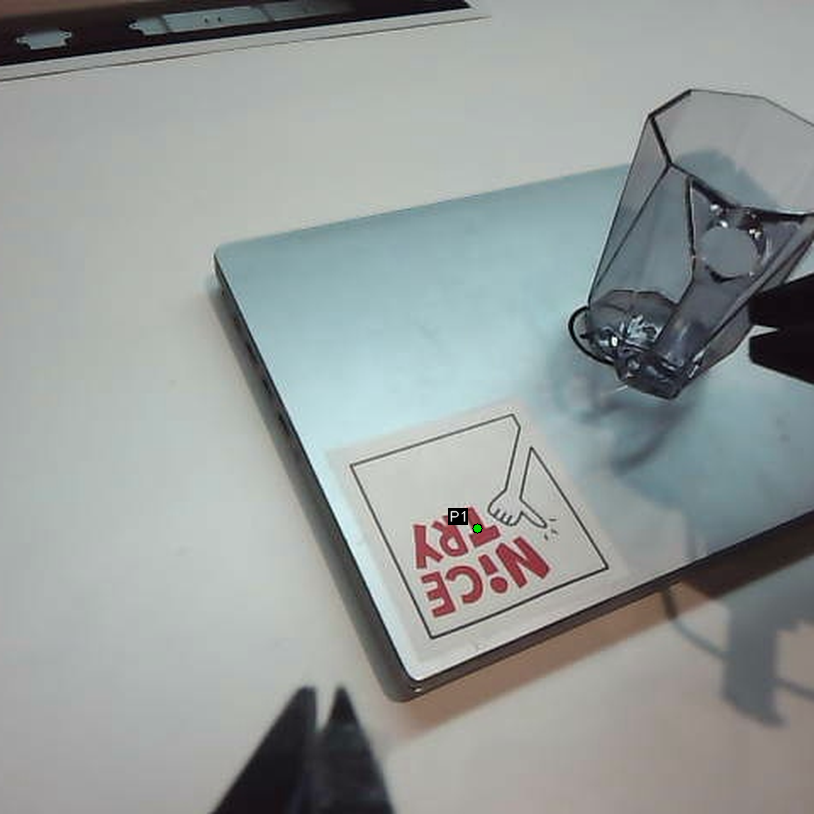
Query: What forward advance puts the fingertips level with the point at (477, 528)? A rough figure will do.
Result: 173 millimeters.
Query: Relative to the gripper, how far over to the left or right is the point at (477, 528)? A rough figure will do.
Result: 38 millimeters to the right.
